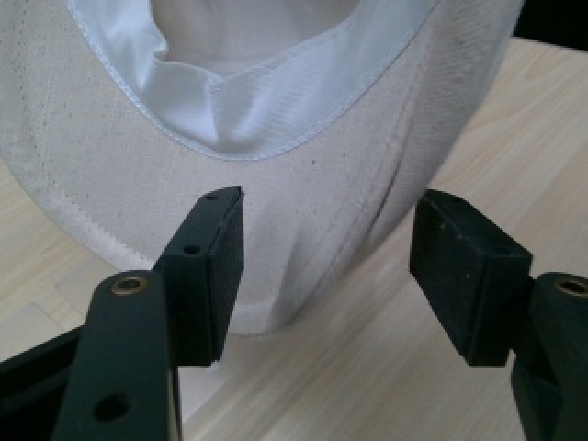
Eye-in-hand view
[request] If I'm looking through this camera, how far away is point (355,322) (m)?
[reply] 0.219 m
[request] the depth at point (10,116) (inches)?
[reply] 7.2 in
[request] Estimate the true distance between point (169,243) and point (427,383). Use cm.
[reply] 16.0 cm
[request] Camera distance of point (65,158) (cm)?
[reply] 19.0 cm
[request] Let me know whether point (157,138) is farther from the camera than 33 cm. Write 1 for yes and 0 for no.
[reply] 0
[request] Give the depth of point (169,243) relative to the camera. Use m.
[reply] 0.084 m
